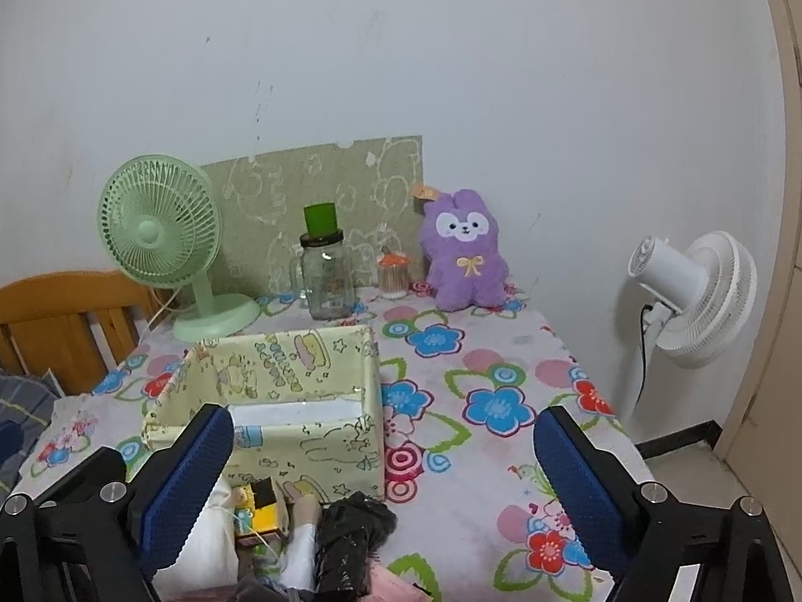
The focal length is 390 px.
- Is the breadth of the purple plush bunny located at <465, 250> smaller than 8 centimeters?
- no
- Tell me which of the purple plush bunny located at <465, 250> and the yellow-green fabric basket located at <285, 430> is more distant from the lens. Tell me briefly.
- It's the purple plush bunny.
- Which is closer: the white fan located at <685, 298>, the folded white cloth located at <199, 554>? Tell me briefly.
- The folded white cloth sits closer.
